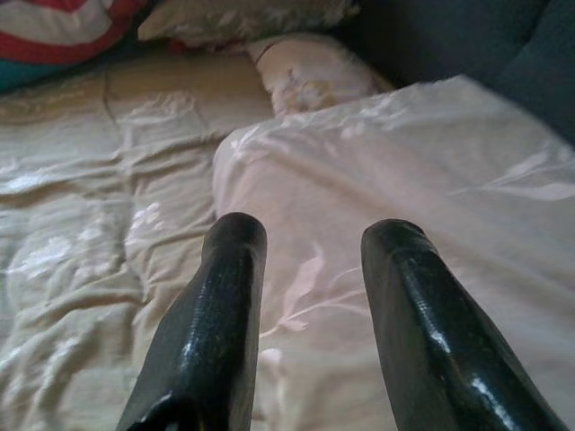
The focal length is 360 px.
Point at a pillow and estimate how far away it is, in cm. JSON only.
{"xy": [200, 22], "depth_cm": 68.2}
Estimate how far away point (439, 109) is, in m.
0.43
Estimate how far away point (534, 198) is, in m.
0.33
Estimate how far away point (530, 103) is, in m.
0.42
